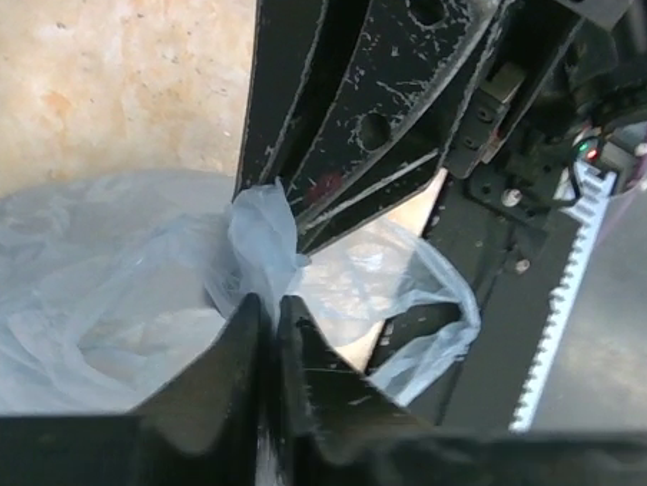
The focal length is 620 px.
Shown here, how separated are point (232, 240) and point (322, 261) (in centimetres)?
28.7

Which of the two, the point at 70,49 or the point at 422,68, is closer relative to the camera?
the point at 422,68

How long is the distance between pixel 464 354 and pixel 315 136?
0.350m

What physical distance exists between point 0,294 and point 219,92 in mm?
205

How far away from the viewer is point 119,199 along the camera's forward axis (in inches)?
15.95

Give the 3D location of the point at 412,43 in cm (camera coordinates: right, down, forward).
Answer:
(1.7, -3.8, 11.9)

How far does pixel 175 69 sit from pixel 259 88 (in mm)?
320

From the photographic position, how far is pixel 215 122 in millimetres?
444

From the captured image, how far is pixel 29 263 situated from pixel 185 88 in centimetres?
16.5

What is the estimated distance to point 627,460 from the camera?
3.4 cm

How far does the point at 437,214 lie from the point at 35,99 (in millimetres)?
305

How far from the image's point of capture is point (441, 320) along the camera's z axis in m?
0.467

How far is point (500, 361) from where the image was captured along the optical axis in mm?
473

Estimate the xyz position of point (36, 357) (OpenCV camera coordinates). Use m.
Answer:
(-0.175, 0.070, 0.363)

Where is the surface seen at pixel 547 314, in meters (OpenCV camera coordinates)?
(0.170, 0.055, 0.491)

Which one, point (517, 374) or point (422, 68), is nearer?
point (422, 68)

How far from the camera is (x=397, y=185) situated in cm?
19.1

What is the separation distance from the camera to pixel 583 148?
509mm

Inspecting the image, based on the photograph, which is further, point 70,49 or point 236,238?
point 70,49

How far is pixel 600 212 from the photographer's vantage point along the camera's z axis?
0.519m

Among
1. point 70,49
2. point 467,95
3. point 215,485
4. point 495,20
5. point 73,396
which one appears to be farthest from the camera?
point 70,49

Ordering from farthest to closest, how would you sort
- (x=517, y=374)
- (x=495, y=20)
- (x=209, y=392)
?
(x=517, y=374)
(x=495, y=20)
(x=209, y=392)

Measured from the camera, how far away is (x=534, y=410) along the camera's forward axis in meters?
0.480
